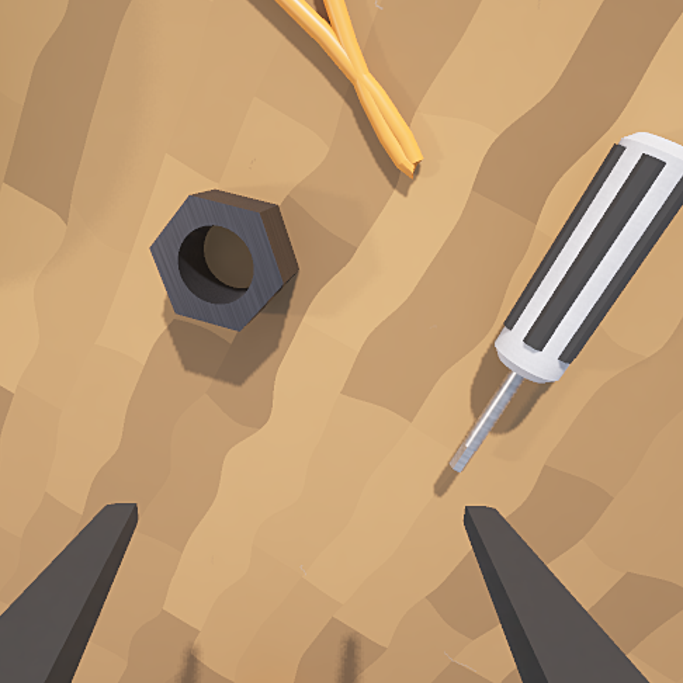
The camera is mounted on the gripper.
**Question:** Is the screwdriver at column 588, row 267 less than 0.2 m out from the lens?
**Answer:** Yes

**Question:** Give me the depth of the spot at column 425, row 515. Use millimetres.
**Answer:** 212 mm

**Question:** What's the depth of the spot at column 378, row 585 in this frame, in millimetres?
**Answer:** 228 mm

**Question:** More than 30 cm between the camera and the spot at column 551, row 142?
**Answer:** No

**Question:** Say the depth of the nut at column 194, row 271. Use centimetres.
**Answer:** 18.3 cm

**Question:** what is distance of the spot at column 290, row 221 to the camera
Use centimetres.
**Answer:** 18.3 cm

